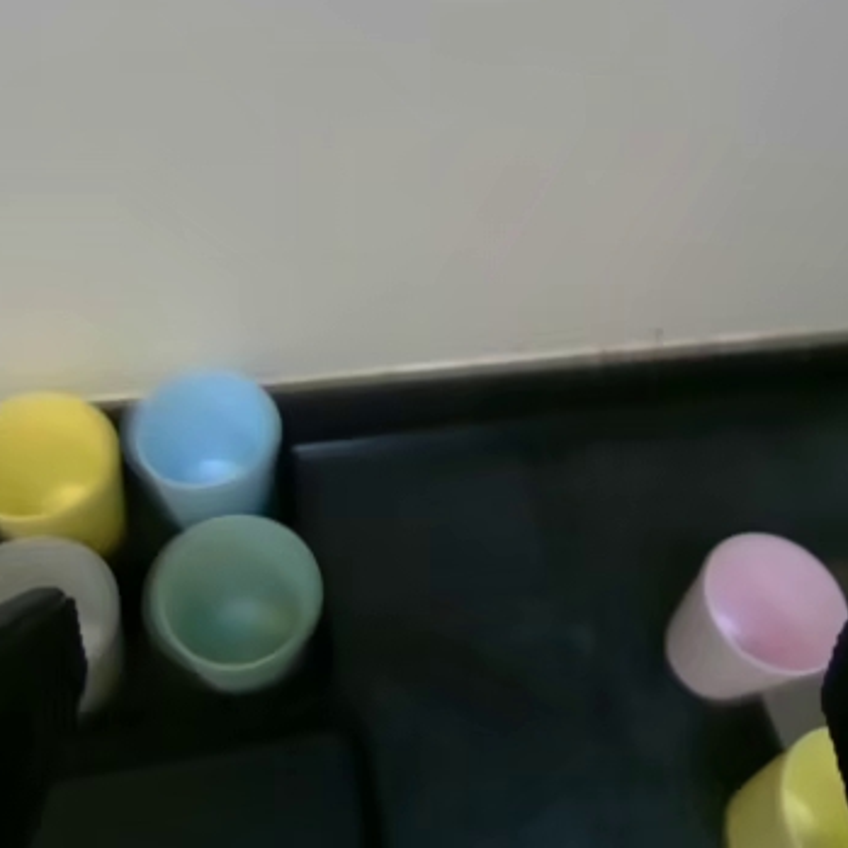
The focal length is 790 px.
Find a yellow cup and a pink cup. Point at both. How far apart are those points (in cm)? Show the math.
Yellow cup: pixel (32, 455), depth ≈ 42.8 cm
Pink cup: pixel (761, 613), depth ≈ 43.9 cm
Gap across the image ≈ 41.2 cm
Depth gap = 43.9 − 42.8 = 1.1 cm
Straight-line distance = √(gap across the image² + depth gap²) = √(41.2² + 1.1²) = 41.2 cm
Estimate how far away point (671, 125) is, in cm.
40.3
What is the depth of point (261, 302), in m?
0.43
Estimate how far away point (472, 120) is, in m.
0.37
